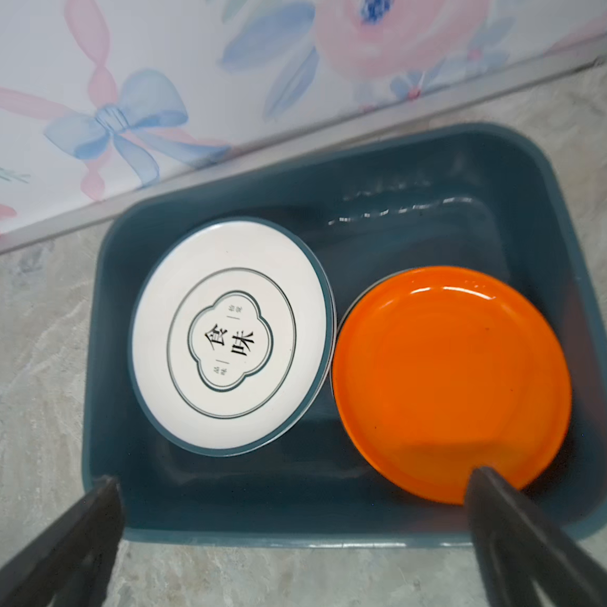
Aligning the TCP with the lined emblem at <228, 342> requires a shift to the left.
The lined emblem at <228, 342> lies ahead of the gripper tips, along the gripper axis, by 7.6 in.
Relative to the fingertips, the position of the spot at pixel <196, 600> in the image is lower.
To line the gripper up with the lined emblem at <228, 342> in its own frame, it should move 2.3 in to the left and 3.1 in down.
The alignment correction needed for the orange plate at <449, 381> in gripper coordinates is 4.4 in to the right and 3.0 in down.
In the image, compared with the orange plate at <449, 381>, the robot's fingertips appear lower.
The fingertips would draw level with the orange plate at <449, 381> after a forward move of 5.6 in.
